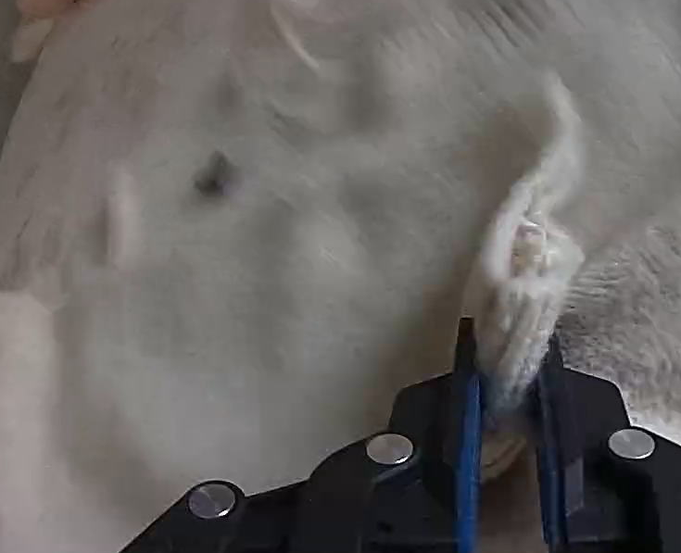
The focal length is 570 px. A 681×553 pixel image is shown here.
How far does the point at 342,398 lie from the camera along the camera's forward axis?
19.4 cm

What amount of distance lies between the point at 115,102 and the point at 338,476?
0.411 meters

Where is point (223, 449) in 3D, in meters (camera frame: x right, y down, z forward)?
(-0.050, 0.070, 0.225)

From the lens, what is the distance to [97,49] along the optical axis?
0.505 m

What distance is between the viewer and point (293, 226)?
9.22 inches

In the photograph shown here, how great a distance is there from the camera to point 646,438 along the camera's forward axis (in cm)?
7.5

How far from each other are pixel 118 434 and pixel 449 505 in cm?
24.5

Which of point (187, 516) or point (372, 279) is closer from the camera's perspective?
point (187, 516)

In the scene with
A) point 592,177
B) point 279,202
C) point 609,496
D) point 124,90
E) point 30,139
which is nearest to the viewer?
point 609,496

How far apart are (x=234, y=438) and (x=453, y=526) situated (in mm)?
163

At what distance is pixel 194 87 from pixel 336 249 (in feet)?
0.593

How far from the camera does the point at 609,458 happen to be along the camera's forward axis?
7.5 centimetres

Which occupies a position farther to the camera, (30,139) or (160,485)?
(30,139)

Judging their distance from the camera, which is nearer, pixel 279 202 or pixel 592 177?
pixel 592 177

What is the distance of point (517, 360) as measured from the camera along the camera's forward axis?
110mm

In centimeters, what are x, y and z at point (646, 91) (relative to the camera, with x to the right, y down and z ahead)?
(9.4, -5.7, 15.2)

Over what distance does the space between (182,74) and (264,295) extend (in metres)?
0.194

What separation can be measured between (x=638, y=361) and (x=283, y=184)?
0.536ft

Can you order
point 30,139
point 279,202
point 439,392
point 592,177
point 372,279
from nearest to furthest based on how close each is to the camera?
point 439,392, point 592,177, point 372,279, point 279,202, point 30,139

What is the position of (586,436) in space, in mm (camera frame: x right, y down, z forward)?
(38, 27, 83)

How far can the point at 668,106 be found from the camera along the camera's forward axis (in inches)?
5.76

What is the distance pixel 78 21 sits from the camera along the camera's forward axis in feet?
2.044

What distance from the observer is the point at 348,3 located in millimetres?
264
